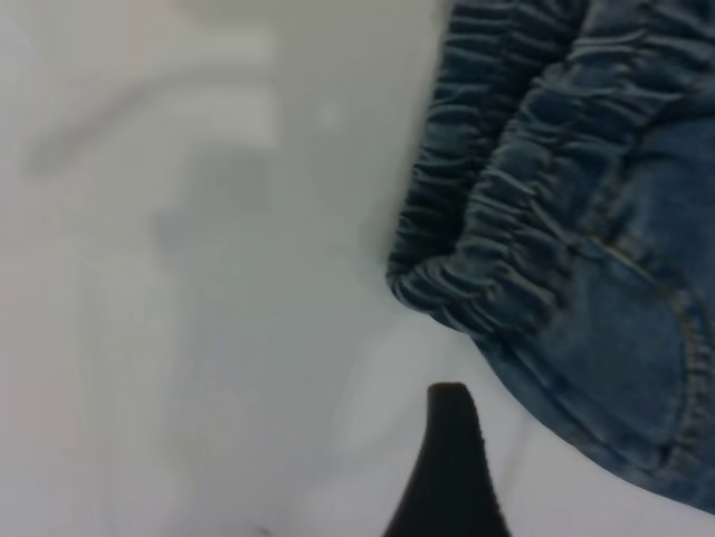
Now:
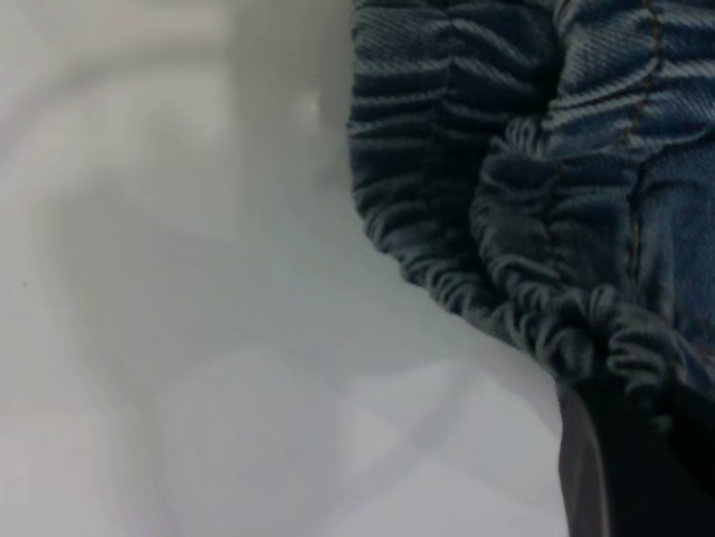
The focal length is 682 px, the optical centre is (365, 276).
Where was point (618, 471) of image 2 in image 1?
on the gripper
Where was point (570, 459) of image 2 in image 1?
on the gripper
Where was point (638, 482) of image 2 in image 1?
on the gripper
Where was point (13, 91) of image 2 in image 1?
out of view
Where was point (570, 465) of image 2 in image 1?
on the gripper
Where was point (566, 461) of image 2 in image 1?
on the gripper
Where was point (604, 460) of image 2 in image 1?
on the gripper
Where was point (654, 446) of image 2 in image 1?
on the gripper
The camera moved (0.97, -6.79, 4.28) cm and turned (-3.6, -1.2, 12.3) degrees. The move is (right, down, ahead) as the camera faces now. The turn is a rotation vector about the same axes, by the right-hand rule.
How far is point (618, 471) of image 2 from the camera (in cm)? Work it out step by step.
Same point in image 1: it moves with the camera, so can't triangulate
Depth by eye ≈ 9.5 cm
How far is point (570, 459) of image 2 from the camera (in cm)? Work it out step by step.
Same point in image 1: it moves with the camera, so can't triangulate
Depth by eye ≈ 11.8 cm
